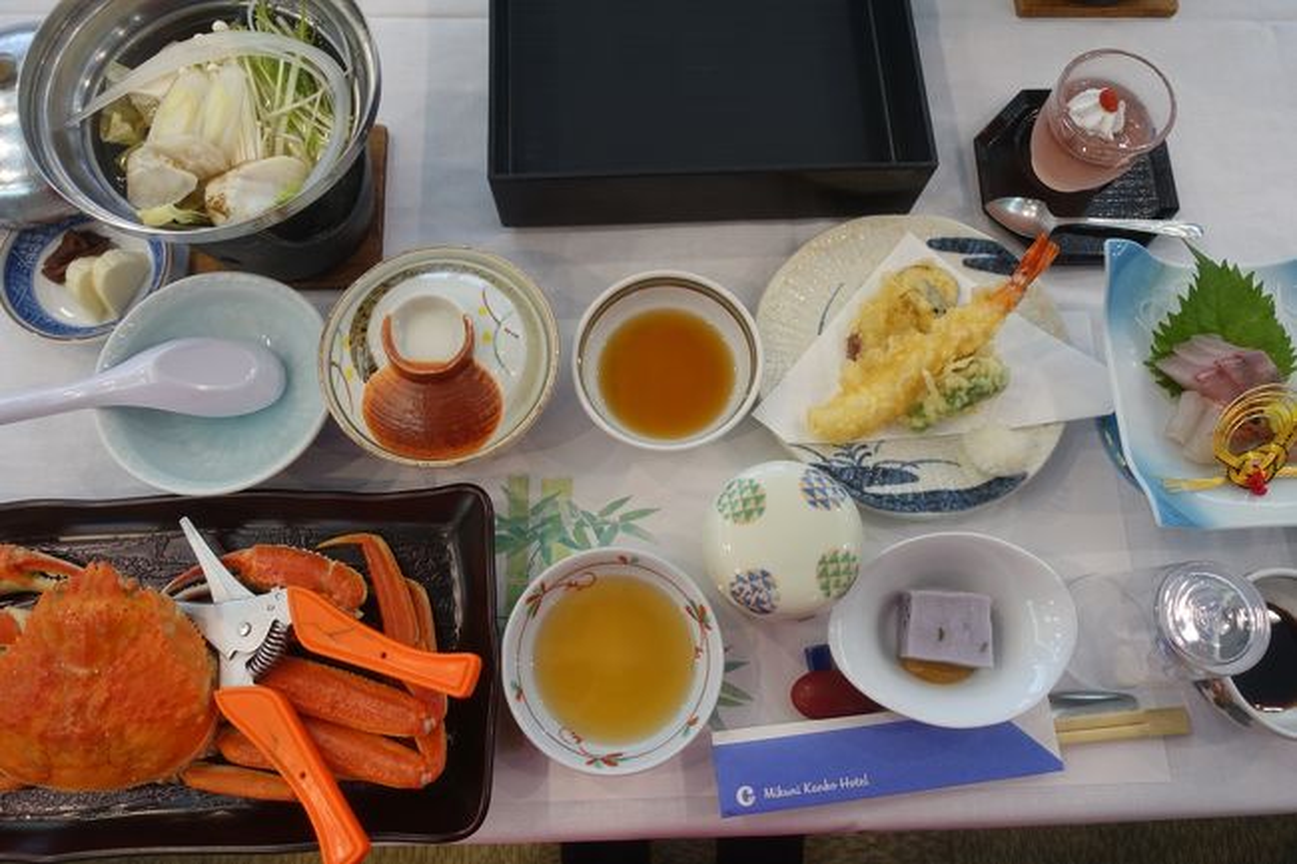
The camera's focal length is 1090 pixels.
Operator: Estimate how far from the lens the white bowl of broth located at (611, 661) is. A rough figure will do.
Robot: Roughly 650 mm
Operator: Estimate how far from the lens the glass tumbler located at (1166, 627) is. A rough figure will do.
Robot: Roughly 643 mm
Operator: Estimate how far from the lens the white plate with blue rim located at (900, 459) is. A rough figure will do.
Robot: Roughly 683 mm
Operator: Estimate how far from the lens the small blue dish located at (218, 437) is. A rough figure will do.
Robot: Roughly 683 mm
